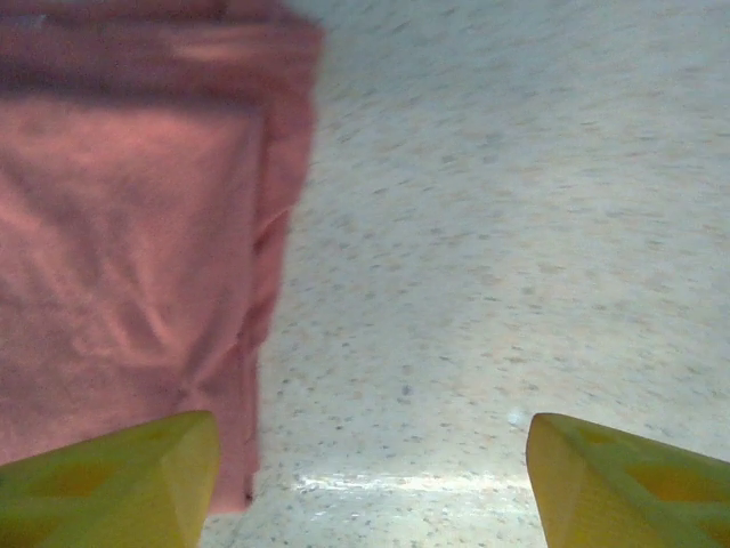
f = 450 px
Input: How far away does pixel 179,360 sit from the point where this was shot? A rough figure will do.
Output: The depth of pixel 179,360 is 21 cm.
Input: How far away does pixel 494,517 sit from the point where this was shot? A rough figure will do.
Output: The depth of pixel 494,517 is 25 cm.
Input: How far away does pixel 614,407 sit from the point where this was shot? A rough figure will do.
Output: The depth of pixel 614,407 is 25 cm.
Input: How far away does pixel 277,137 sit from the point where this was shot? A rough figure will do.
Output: The depth of pixel 277,137 is 21 cm.
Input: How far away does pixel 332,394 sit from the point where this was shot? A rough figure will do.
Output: The depth of pixel 332,394 is 24 cm.
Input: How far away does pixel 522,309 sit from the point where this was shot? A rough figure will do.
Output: The depth of pixel 522,309 is 24 cm.
